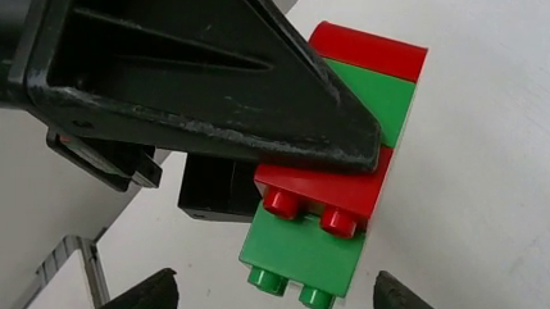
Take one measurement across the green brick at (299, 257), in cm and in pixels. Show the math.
True size ~ 3.1 cm
Edges: (246, 237), (352, 277)
Size in pixels = sqrt((352 - 246)**2 + (277 - 237)**2) = 113 px
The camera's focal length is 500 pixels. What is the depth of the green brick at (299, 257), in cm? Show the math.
Depth = focal length * true size / size in pixels = 500 * 3.1 / 113 = 13.7 cm
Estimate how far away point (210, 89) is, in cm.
12.6
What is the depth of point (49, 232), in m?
0.698
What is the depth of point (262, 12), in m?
0.128
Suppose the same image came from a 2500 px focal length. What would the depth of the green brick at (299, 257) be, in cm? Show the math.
Depth = focal length * true size / size in pixels = 2500 * 3.1 / 113 = 68.6 cm
